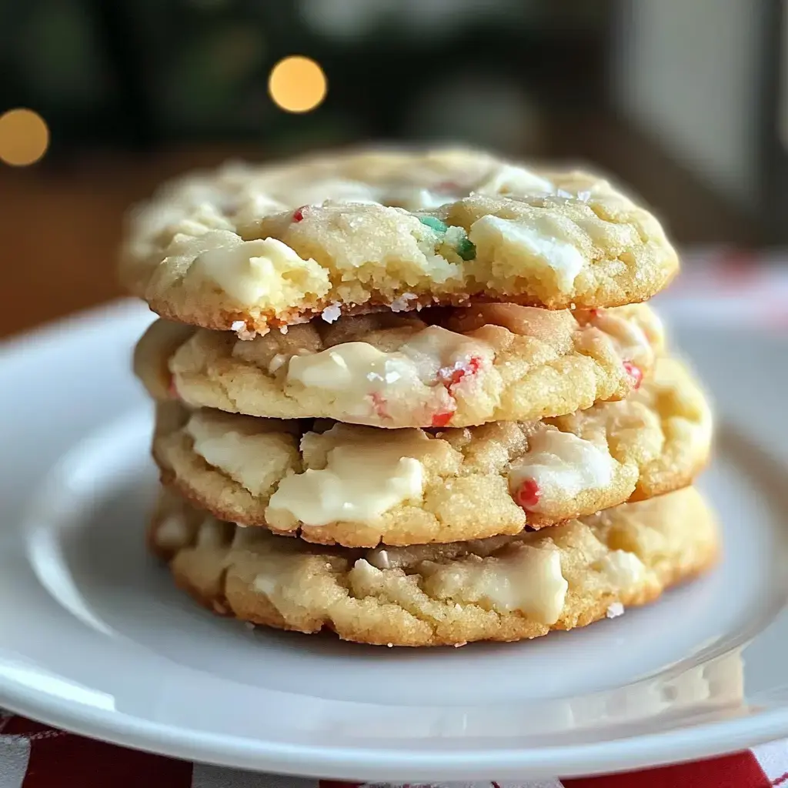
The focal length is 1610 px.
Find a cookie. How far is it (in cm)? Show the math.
Position in the image: (439, 575)
Edge pixels: (179, 582), (716, 559)
Size in pixels = sqrt((716 - 179)^2 + (582 - 559)^2) = 537 px
Physical size ≈ 7.7 cm
Depth = focal length * physical size / size in pixels = 1610 * 7.7 / 537 = 23.1 cm
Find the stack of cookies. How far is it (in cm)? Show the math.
Position in the image: (415, 395)
Edge pixels: (126, 282), (698, 495)
Size in pixels = sqrt((698 - 126)^2 + (495 - 282)^2) = 610 px
Physical size ≈ 8.5 cm
Depth = focal length * physical size / size in pixels = 1610 * 8.5 / 610 = 22.4 cm
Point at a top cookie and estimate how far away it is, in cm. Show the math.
Position in the image: (385, 240)
Edge pixels: (125, 244), (661, 232)
Size in pixels = sqrt((661 - 125)^2 + (244 - 232)^2) = 536 px
Physical size ≈ 7.3 cm
Depth = focal length * physical size / size in pixels = 1610 * 7.3 / 536 = 21.9 cm
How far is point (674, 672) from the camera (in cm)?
21.9
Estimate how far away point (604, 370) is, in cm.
22.4
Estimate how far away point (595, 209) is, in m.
0.228
